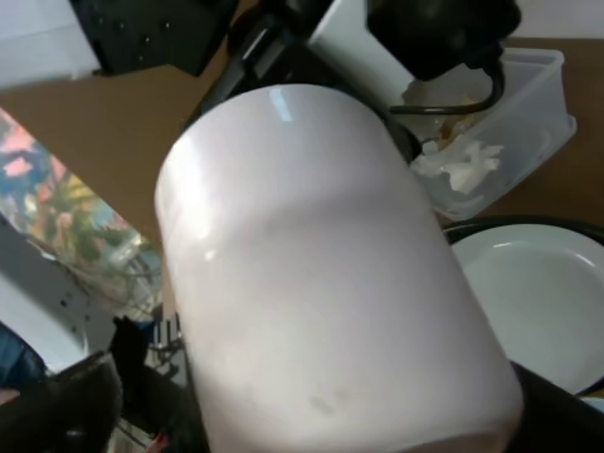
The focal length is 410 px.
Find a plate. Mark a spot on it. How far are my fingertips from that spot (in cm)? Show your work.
Where the fingertips would meet: pixel (297, 375), depth ≈ 9.5 cm
Plate: pixel (549, 281), depth ≈ 37.0 cm
Ahead = object depth - fingertip depth = 37.0 - 9.5 = 27.5 cm
Right of the fingertips ≈ 22.9 cm
Down from the fingertips ≈ 1.6 cm
Straight-line distance = sqrt(ahead^2 + right^2 + down^2) = sqrt(27.5^2 + 22.9^2 + 1.6^2) = 35.8 cm
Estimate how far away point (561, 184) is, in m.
0.448
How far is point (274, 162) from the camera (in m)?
0.087
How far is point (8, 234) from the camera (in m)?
0.362
